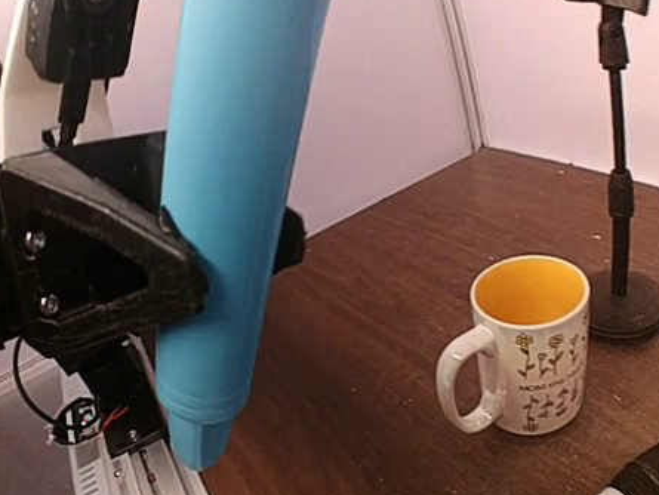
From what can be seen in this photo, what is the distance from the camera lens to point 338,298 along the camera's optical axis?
0.61 m

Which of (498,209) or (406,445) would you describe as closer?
(406,445)

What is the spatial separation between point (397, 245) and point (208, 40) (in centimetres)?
60.5

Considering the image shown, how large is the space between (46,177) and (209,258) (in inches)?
2.22

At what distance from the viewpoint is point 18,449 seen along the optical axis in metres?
0.49

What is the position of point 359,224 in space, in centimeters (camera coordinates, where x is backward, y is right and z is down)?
(-77.9, 4.6, -3.6)

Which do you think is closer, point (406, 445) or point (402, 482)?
point (402, 482)

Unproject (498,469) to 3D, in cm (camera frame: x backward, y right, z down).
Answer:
(-34.5, 13.1, 16.8)

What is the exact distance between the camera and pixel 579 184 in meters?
0.70

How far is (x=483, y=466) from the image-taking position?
1.156 feet

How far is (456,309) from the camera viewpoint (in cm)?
53.5

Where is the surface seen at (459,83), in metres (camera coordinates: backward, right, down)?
(-0.930, 0.256, -0.321)

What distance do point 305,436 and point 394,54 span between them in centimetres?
67.1

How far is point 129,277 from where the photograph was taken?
0.16 meters

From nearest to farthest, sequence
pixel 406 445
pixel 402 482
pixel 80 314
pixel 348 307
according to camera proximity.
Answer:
pixel 80 314 → pixel 402 482 → pixel 406 445 → pixel 348 307

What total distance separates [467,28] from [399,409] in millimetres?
734

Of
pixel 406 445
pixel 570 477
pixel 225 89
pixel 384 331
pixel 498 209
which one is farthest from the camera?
pixel 498 209

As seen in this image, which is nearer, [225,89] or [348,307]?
[225,89]

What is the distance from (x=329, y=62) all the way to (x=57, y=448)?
68.4 cm

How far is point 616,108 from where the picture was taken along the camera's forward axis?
0.35 m

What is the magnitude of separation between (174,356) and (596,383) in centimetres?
38.1

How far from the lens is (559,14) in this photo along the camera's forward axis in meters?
0.68

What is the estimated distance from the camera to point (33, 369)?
0.64 m
